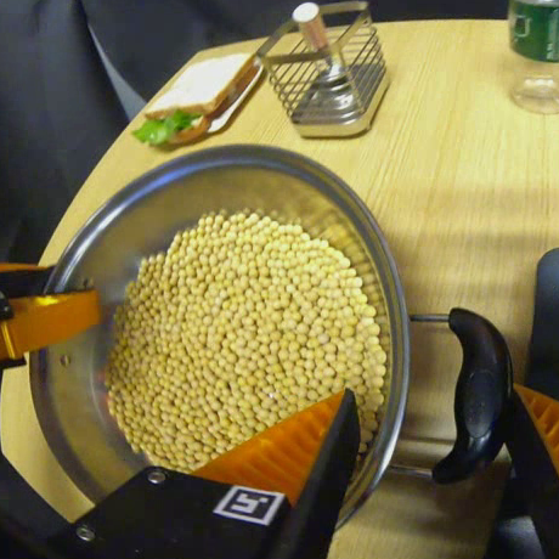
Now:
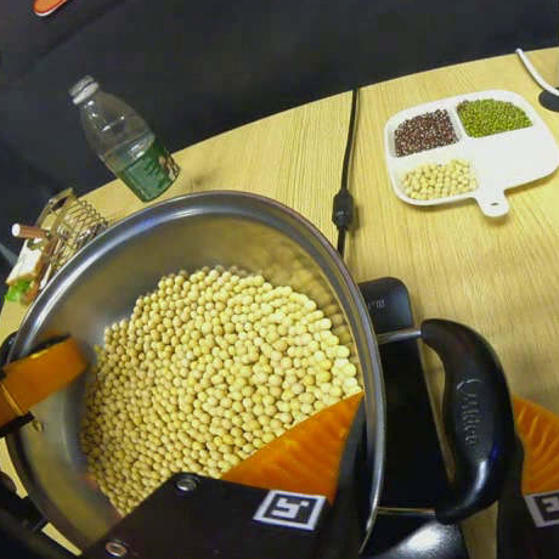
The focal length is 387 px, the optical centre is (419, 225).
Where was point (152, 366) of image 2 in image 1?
[184, 301]
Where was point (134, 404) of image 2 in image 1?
[163, 338]
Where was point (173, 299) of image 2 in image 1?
[211, 237]
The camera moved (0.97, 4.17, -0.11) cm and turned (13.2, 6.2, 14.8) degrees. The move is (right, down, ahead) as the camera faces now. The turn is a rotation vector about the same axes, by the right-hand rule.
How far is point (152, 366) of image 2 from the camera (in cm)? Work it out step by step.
Match in image 1: (184, 301)
Lens distortion: too large to triangulate
Estimated depth ≈ 17.2 cm
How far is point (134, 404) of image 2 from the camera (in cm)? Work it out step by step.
Match in image 1: (163, 338)
Lens distortion: too large to triangulate
Estimated depth ≈ 15.7 cm
